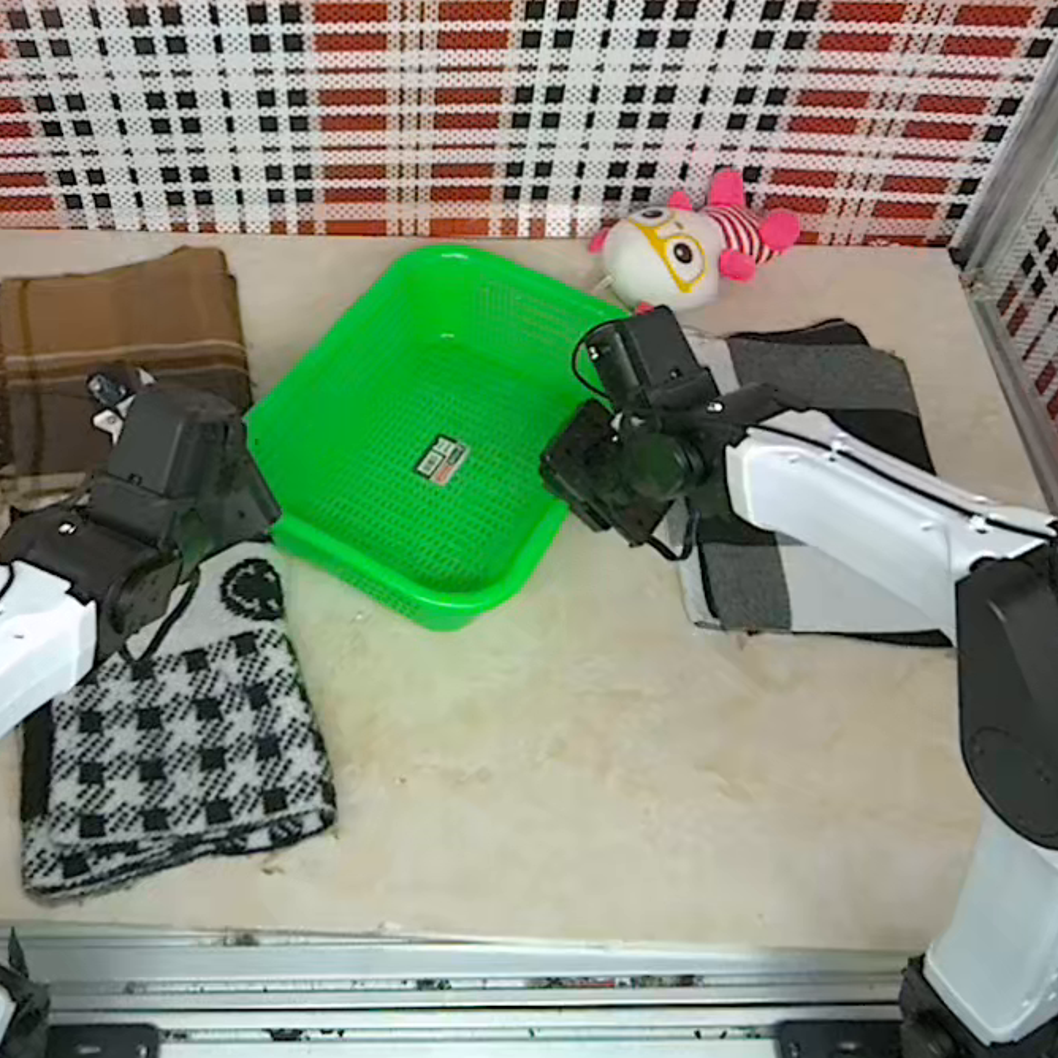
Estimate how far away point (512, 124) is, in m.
1.182
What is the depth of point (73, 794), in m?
0.829
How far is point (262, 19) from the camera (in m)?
1.075
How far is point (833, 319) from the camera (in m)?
1.152
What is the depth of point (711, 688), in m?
0.941
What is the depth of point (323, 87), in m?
1.139
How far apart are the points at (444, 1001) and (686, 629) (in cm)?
34.3
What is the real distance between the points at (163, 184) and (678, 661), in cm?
70.9
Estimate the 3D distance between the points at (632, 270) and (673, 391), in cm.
41.1
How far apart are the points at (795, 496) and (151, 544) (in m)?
0.357
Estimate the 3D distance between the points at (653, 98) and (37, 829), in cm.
85.7
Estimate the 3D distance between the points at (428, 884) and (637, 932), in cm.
15.0
